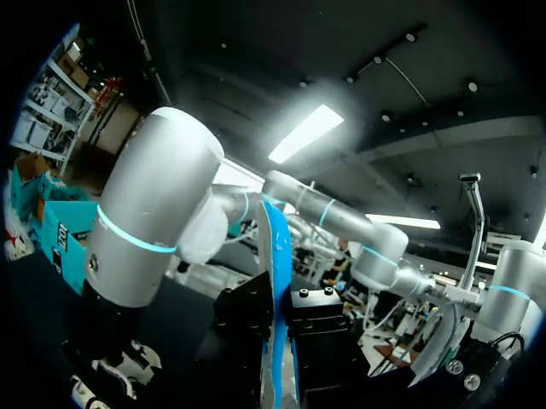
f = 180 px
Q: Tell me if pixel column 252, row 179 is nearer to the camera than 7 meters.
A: Yes.
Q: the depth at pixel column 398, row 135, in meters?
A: 1.59
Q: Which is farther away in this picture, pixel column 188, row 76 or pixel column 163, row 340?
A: pixel column 188, row 76
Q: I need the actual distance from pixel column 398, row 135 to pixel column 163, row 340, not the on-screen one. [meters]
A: 2.44
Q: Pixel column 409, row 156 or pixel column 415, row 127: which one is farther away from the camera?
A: pixel column 409, row 156
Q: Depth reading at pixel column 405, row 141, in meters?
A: 1.54
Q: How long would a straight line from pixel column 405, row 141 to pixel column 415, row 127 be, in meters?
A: 0.22
